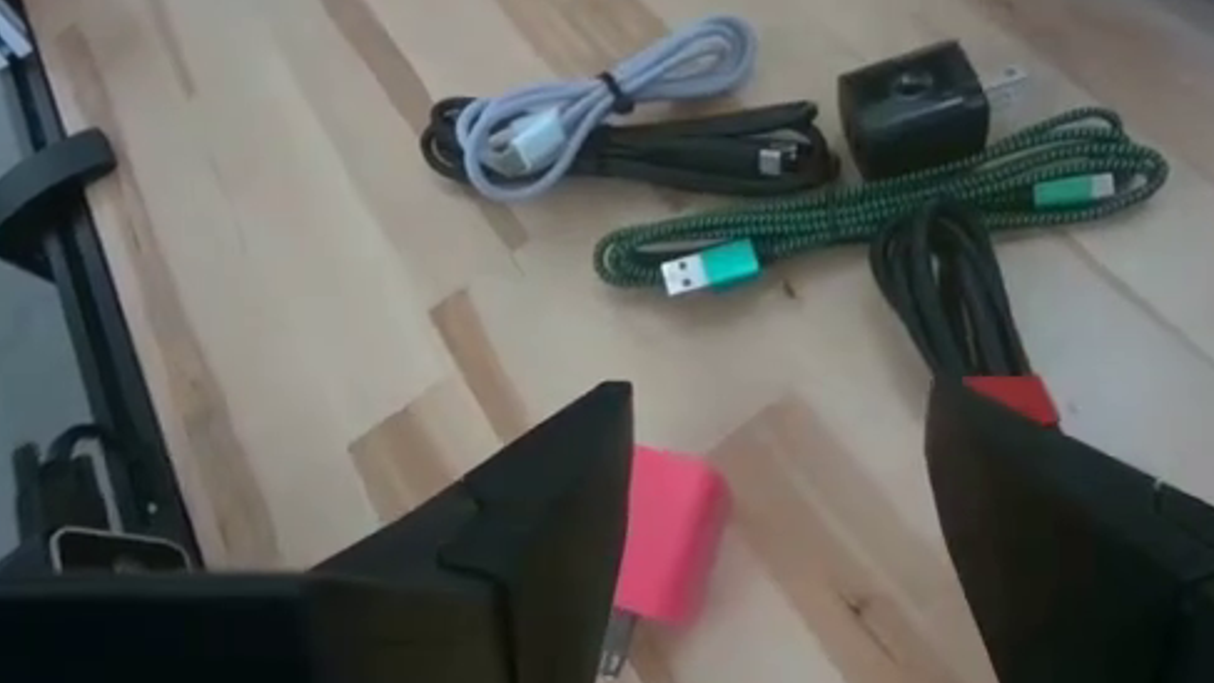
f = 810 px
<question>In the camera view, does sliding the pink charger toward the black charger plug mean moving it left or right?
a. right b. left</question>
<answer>a. right</answer>
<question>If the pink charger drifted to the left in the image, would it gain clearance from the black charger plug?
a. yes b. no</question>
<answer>a. yes</answer>
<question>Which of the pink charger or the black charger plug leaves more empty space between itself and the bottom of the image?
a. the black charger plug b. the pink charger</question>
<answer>a. the black charger plug</answer>
